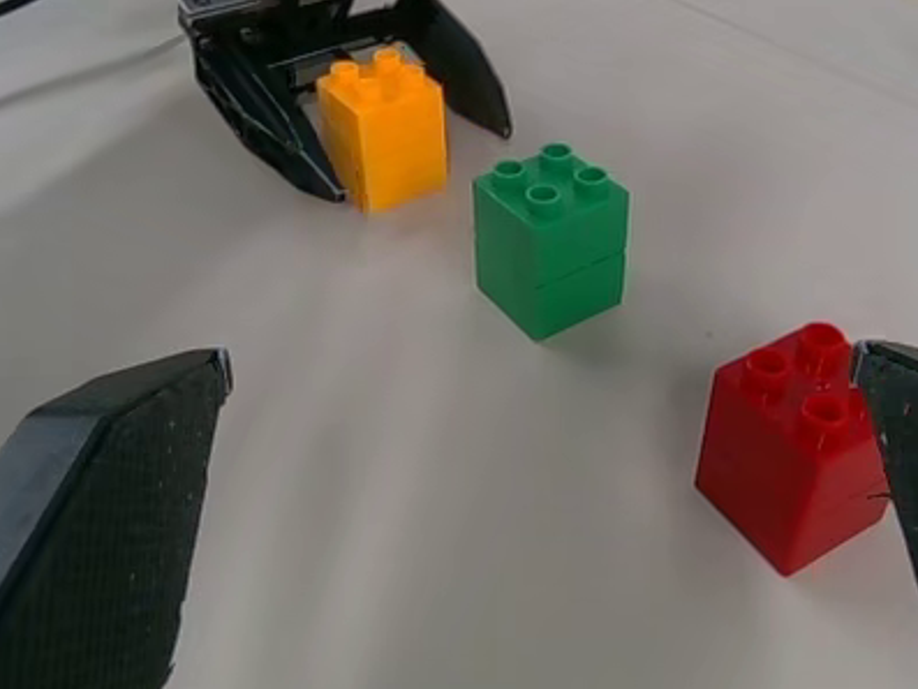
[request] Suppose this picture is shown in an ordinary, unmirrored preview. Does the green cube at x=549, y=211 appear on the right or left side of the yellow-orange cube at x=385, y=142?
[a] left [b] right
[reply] b
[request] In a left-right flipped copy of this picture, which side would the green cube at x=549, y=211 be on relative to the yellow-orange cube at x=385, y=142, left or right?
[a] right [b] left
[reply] b
